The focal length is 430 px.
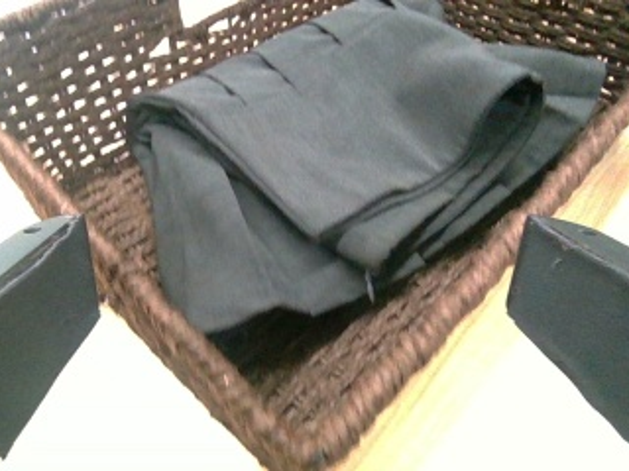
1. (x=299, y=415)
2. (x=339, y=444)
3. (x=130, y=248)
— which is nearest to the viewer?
(x=339, y=444)

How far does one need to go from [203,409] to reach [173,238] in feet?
0.311

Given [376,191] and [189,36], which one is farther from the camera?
[189,36]

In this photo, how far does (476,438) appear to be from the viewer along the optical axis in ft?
0.753

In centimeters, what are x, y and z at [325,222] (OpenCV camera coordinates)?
(0.5, -0.6, 21.8)

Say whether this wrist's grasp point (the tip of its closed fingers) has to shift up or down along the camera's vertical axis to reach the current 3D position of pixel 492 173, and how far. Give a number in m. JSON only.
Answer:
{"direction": "up", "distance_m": 0.033}

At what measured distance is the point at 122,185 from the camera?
0.952ft

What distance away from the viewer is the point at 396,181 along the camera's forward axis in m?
0.253

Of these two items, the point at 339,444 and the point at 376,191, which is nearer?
the point at 339,444

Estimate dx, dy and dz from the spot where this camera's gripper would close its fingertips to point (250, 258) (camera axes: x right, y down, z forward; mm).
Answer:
(-25, 15, 93)

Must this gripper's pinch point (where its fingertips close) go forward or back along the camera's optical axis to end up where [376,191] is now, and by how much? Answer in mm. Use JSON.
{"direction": "forward", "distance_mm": 132}

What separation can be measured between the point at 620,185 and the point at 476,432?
0.744 feet

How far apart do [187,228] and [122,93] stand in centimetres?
12.4

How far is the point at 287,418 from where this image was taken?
21.3cm

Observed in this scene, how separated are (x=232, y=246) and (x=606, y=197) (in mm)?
282

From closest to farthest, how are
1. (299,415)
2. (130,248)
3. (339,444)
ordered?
1. (339,444)
2. (299,415)
3. (130,248)

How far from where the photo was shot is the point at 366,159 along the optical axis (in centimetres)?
26.6

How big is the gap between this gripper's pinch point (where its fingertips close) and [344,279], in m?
0.124

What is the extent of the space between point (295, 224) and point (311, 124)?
91 mm

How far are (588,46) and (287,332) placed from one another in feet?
1.009

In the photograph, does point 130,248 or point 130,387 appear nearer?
point 130,387

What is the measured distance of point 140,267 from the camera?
0.255 m

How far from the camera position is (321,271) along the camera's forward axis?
0.742 ft

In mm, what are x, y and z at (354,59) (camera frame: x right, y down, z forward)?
(28, -125, 307)

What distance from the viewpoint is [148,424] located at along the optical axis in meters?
0.218

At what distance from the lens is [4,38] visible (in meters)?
0.210

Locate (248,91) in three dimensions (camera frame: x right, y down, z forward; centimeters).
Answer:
(-4.5, -9.8, 28.7)
